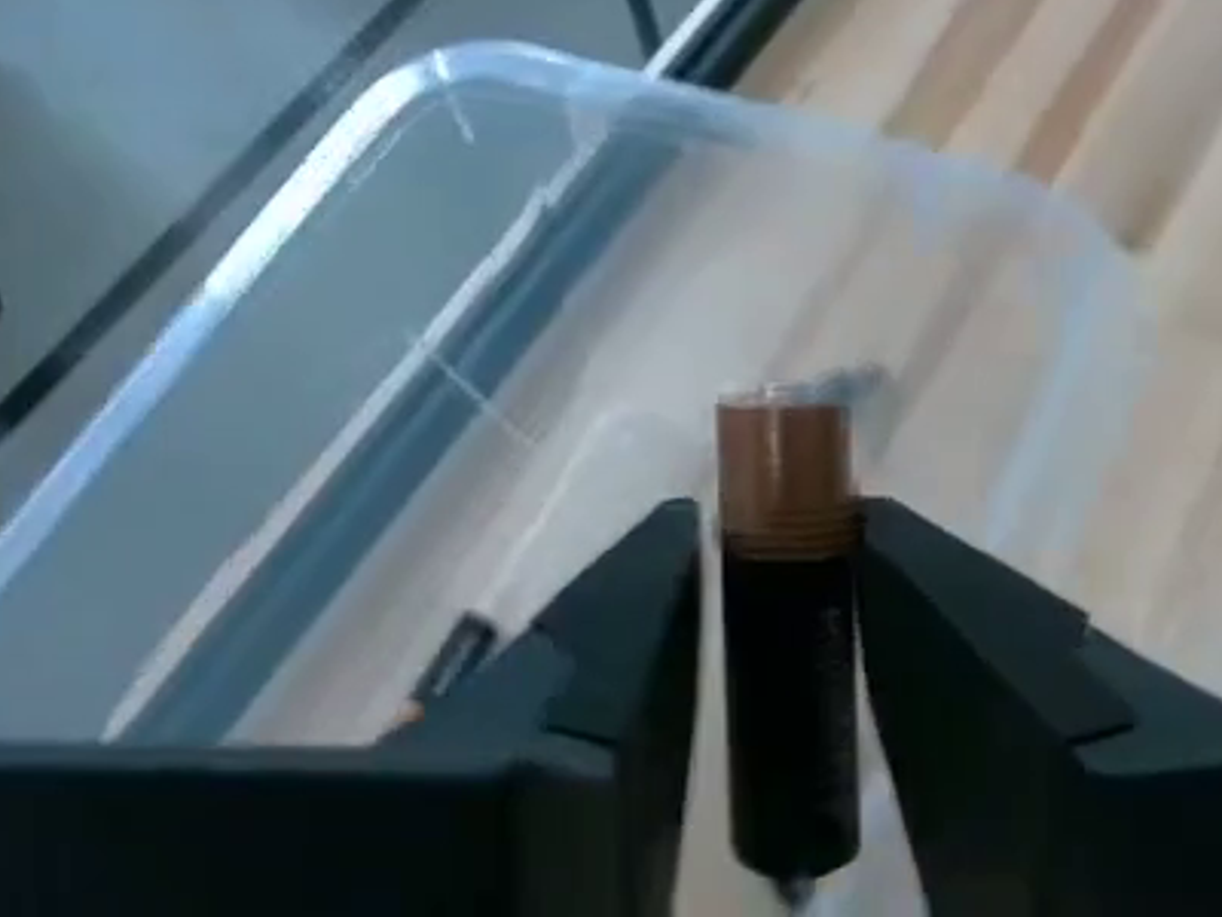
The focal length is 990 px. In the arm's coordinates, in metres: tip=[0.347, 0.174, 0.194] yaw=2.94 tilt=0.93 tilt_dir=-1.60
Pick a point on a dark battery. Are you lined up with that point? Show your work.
Dark battery: at (783, 597)
Going straight down, the gripper lands at: (791, 547)
Gap right in the image: about 0.000 m
Gap up in the image: about -0.008 m
Image right, in the arm's axes = (cos(yaw), sin(yaw)) = (cos(2.94), sin(2.94)) = (-0.980, 0.200)
Image up, in the arm's axes = (-sin(yaw), cos(yaw)) = (-0.200, -0.980)
Move = gap right * image right + gap up * image up = 0.000 * (-0.980, 0.200) + (-0.008) * (-0.200, -0.980) = (0.002, 0.008) m
Goal = tip + move = (0.347, 0.174) + (0.002, 0.008) = (0.349, 0.182) m
Distance to move = sqrt(0.002^2 + 0.008^2) = 0.008 m
Lined up (within 0.02 m)? 0.008 < 0.02, so yes
